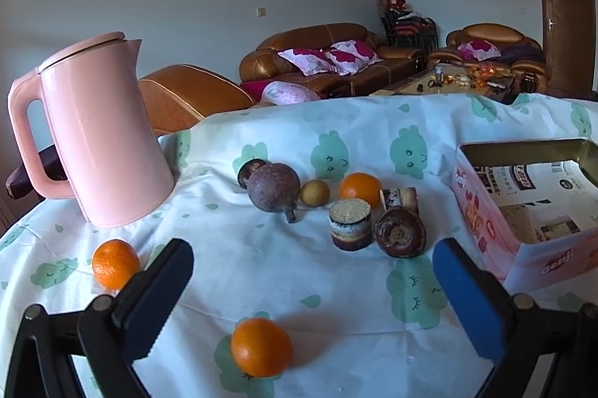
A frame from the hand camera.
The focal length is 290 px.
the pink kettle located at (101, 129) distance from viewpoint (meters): 0.253
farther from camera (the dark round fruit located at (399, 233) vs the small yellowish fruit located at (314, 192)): small yellowish fruit
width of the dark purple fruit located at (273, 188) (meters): 0.049
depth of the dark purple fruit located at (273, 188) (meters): 0.260
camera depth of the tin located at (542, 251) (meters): 0.132
